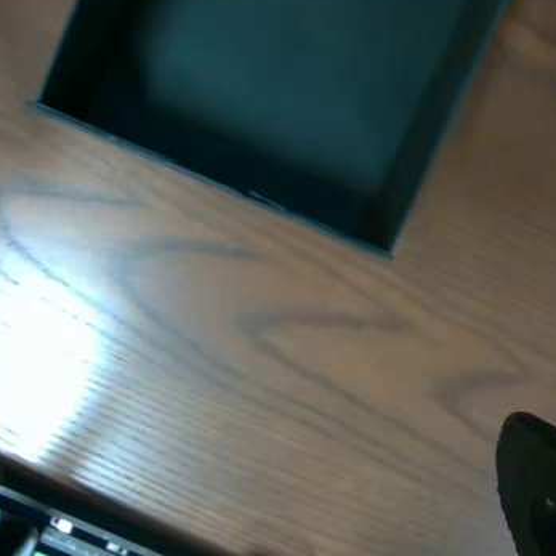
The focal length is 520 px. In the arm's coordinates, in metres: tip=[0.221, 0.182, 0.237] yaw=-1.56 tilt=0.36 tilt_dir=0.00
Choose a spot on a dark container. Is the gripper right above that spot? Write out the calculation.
Dark container: at (279, 82)
Going straight down, the gripper lands at: (238, 291)
Gap right in the picture ≈ 0.025 m
Gap up in the picture ≈ 0.135 m
Picture right, in the arm's axes = (cos(yaw), sin(yaw)) = (cos(-1.56), sin(-1.56)) = (0.011, -1.000)
Picture up, in the arm's axes = (-sin(yaw), cos(yaw)) = (1.000, 0.011)
Move = gap right · picture right + gap up · picture up = 0.025 · (0.011, -1.000) + 0.135 · (1.000, 0.011) = (0.135, -0.024) m
New position = tip + move = (0.221, 0.182) + (0.135, -0.024) = (0.356, 0.158) m
Distance to move = √(0.135² + (-0.024)²) = 0.137 m
Lined up (within 0.02 m)? 0.137 ≥ 0.02, so no
